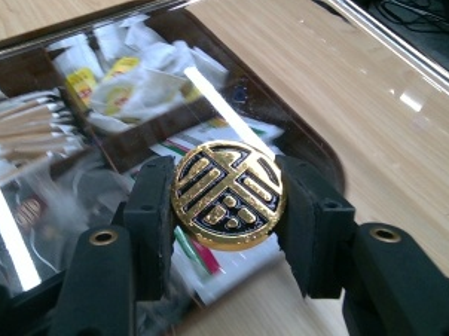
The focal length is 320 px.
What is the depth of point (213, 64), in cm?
27.3
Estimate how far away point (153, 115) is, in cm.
23.7
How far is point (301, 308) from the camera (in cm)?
21.7
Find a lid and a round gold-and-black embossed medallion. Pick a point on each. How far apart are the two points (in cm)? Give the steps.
Lid: pixel (225, 76), depth: about 27.1 cm
Round gold-and-black embossed medallion: pixel (228, 186), depth: about 9.1 cm
Difference in the image plane: about 7.8 cm
Depth difference = 27.1 - 9.1 = 18.0 cm
Straight-line distance = sqrt(difference in the image plane^2 + depth difference^2) = sqrt(7.8^2 + 18.0^2) = 19.6 cm
